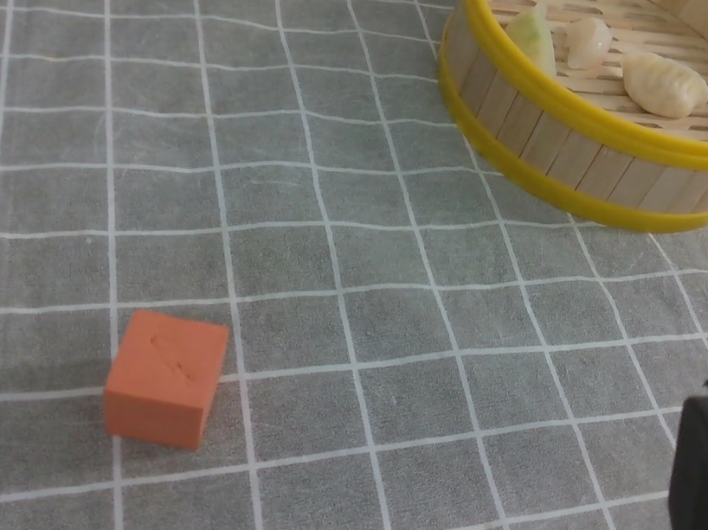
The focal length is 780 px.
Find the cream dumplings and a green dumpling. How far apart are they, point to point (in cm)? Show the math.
Cream dumplings: pixel (665, 86), depth ≈ 48.0 cm
Green dumpling: pixel (532, 35), depth ≈ 46.9 cm
Difference in the image plane ≈ 8.7 cm
Depth difference = 48.0 - 46.9 = 1.1 cm
Distance = √(difference in the image plane² + depth difference²) = √(8.7² + 1.1²) = 8.8 cm
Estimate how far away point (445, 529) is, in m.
0.315
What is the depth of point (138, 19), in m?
0.446
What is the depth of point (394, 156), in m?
0.443
